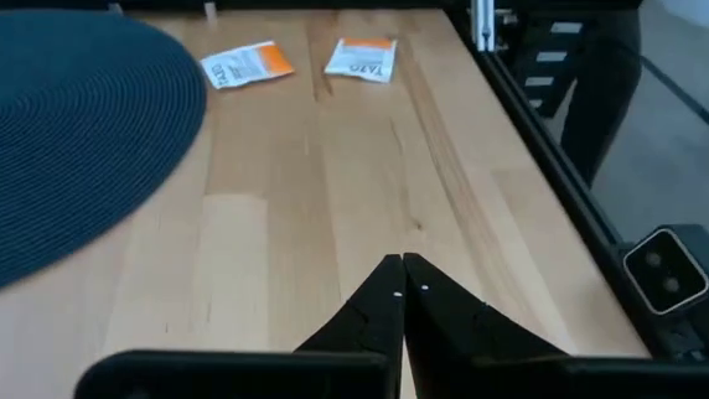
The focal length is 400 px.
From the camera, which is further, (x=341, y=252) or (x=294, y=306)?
(x=341, y=252)

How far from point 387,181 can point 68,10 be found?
43.5 centimetres

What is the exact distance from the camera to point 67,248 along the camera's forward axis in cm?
26.5

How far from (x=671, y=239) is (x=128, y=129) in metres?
0.409

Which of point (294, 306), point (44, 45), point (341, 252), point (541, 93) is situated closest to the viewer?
point (294, 306)

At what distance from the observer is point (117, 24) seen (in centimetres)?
45.1

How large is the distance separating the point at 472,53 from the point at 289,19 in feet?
0.736

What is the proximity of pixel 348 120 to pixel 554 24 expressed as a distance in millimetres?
380

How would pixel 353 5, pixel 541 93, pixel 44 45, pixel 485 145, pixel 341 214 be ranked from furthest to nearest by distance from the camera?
1. pixel 541 93
2. pixel 353 5
3. pixel 44 45
4. pixel 485 145
5. pixel 341 214

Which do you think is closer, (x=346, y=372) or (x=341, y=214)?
(x=346, y=372)

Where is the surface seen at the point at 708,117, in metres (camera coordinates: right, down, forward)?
(1.492, -0.347, 1.679)

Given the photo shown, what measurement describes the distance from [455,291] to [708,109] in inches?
88.19

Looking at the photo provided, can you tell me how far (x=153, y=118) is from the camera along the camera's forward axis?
0.354 metres

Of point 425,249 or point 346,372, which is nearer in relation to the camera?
point 346,372

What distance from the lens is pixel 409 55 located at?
1.488ft

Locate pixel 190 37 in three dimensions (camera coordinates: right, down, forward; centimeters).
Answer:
(-18.4, -18.2, 45.0)

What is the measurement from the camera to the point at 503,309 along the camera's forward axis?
25.9 centimetres

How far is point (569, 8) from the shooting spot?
541 mm

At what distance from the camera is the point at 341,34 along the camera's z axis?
47.6 centimetres

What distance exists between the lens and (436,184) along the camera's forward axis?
327 millimetres

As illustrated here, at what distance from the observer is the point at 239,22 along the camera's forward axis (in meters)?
0.478

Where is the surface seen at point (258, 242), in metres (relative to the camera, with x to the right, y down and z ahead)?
(-0.067, 0.030, 0.280)

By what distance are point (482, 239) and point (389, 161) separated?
0.100 metres
